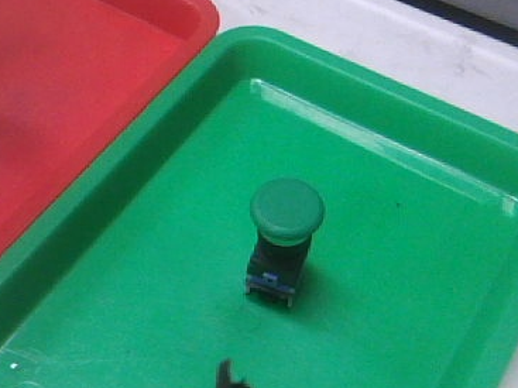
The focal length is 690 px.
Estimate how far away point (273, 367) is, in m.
0.386
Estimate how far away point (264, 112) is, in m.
0.488
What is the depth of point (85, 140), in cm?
43.4
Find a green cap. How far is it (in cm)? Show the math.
Location: (287, 208)
Endpoints: (262, 186), (311, 235)
Size in pixels = sqrt((311 - 262)^2 + (235 - 186)^2) = 69 px
Physical size ≈ 3.6 cm
Distance from the camera = focal length * physical size / size in pixels = 690 * 3.6 / 69 = 36.0 cm
